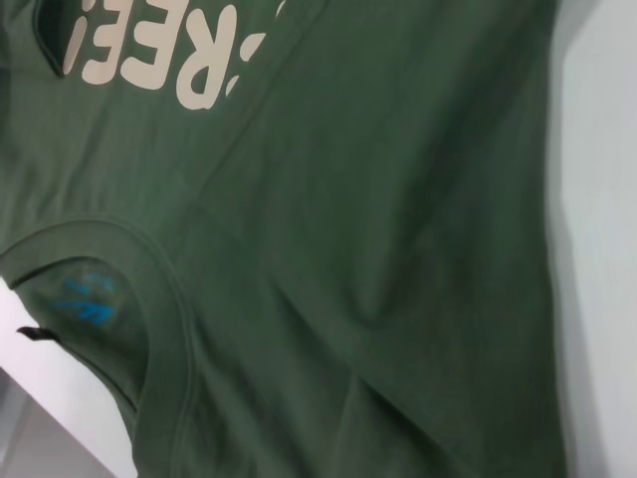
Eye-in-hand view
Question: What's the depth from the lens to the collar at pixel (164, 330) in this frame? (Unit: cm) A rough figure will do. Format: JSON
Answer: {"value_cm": 29}

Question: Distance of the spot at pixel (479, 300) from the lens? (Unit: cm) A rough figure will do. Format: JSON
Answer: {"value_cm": 21}

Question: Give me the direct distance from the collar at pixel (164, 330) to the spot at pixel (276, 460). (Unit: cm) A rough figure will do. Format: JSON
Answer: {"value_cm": 8}

